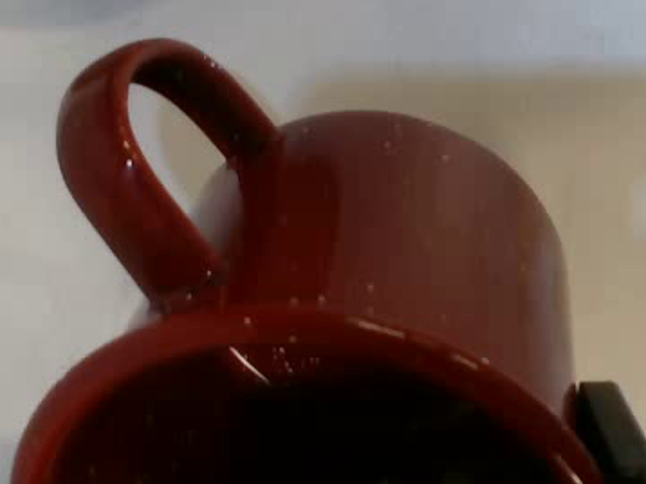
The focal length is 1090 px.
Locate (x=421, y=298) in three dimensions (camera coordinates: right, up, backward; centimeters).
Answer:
(1.2, -0.7, -13.8)

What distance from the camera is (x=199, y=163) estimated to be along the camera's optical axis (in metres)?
0.289

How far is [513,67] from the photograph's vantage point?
26.8 cm

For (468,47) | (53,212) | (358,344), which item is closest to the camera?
(358,344)

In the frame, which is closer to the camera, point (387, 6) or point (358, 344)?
point (358, 344)

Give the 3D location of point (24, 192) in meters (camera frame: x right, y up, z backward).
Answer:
(-0.080, 0.013, -0.300)

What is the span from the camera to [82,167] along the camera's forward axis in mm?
139

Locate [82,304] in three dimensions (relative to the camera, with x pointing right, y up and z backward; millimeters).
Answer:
(-66, -17, -303)

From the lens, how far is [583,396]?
0.164 meters

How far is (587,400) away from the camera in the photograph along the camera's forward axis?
16.3 centimetres

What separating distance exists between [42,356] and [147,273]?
17.8cm

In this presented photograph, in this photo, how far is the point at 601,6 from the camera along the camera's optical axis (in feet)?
0.857

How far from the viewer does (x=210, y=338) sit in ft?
0.430

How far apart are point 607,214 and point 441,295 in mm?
140

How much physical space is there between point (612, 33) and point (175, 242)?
0.159 metres

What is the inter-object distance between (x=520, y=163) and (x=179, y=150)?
0.292 feet

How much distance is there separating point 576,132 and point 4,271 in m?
0.159

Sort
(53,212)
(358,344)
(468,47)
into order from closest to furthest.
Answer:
1. (358,344)
2. (468,47)
3. (53,212)

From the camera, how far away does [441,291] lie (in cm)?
14.1

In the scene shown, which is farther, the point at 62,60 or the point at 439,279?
the point at 62,60

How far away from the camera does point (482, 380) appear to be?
0.131 m

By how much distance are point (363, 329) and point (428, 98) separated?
0.153m
